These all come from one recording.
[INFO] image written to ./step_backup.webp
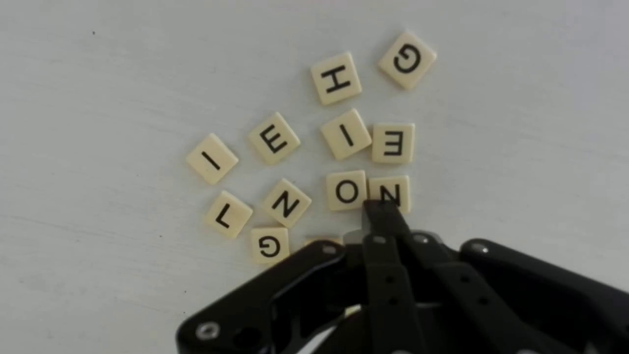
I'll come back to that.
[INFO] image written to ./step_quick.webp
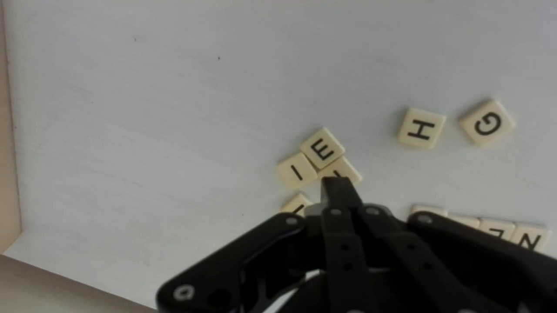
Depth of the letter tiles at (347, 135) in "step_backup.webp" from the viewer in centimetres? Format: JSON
{"answer_cm": 16.6}
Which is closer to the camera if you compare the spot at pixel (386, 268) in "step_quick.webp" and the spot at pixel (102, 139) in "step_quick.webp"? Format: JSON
{"answer": "spot at pixel (386, 268) in \"step_quick.webp\""}
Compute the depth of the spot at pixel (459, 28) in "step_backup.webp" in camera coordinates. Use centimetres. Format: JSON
{"answer_cm": 15.5}
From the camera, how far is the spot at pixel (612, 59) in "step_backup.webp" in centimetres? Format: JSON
{"answer_cm": 15.7}
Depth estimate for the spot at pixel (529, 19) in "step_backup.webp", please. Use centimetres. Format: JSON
{"answer_cm": 15.4}
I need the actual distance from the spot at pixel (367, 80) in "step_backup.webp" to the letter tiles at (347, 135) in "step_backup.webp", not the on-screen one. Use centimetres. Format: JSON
{"answer_cm": 2.6}
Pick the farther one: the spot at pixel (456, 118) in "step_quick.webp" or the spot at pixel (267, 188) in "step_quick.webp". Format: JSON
{"answer": "spot at pixel (267, 188) in \"step_quick.webp\""}
